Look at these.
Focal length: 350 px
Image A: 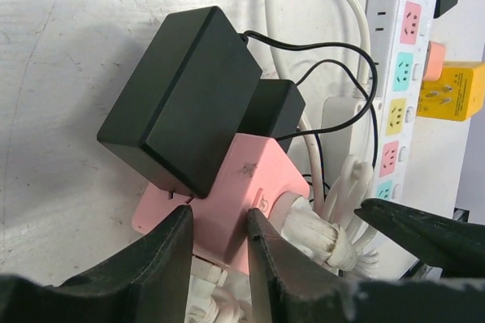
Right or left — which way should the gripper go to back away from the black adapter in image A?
right
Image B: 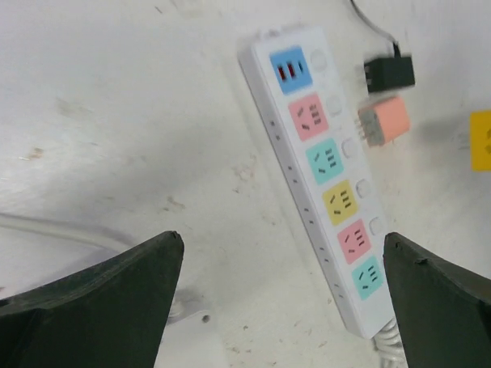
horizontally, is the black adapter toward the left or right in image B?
right
